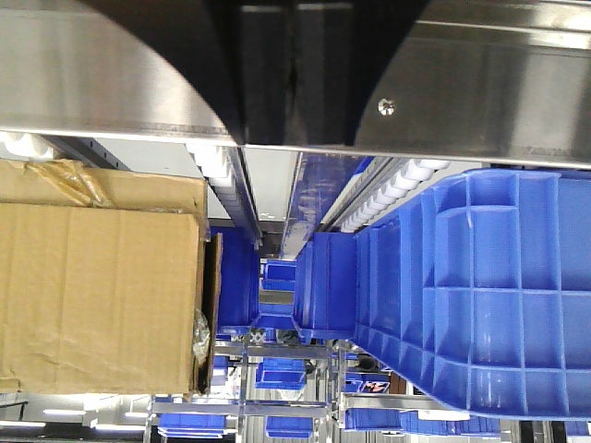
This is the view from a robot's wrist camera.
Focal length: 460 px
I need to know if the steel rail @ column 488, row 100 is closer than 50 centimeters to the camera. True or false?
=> True.
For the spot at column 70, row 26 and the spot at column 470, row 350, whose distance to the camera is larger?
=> The spot at column 470, row 350.
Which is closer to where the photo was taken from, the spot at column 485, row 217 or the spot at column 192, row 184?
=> The spot at column 485, row 217.
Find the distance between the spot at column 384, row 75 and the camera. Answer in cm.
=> 25.0 centimeters.
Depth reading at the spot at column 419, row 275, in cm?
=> 39.8 centimeters.
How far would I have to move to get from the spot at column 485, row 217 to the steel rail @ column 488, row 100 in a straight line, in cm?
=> 9.1 centimeters.
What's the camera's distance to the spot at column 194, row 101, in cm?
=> 24.9 centimeters.
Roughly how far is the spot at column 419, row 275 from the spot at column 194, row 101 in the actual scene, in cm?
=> 24.4 centimeters.
